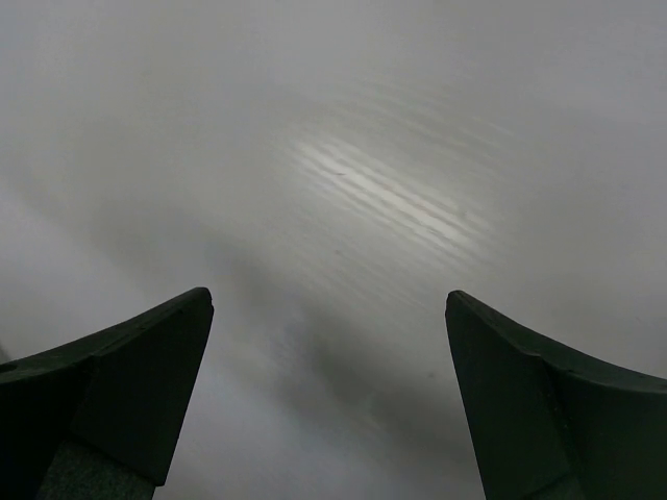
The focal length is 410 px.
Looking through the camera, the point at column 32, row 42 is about 260 mm away.
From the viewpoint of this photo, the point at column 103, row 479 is 84 mm away.
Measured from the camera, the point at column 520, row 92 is 150 mm away.
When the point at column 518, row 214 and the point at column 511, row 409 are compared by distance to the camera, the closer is the point at column 511, row 409.
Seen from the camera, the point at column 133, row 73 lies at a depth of 224 mm.
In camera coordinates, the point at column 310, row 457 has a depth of 168 mm.
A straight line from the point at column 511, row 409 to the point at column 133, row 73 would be 243 mm long.
